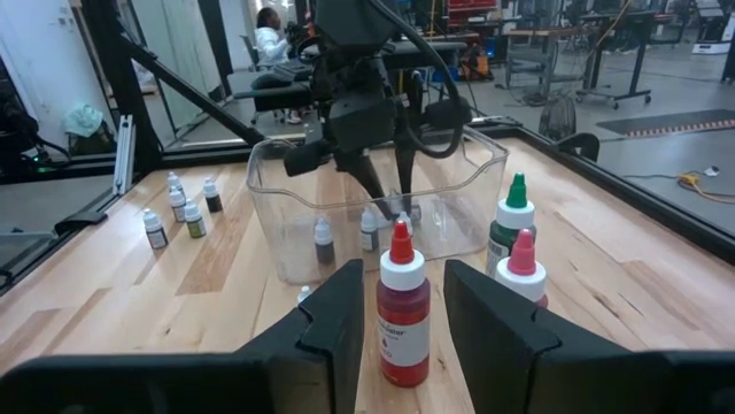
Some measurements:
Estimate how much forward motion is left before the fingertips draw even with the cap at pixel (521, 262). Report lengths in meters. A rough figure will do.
0.10 meters.

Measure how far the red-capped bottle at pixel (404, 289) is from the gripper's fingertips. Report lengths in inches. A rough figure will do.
5 inches.

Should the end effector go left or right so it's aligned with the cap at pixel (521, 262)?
Right.

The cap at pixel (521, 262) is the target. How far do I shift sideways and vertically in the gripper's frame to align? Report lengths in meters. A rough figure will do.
0.08 meters right / 0.05 meters down.

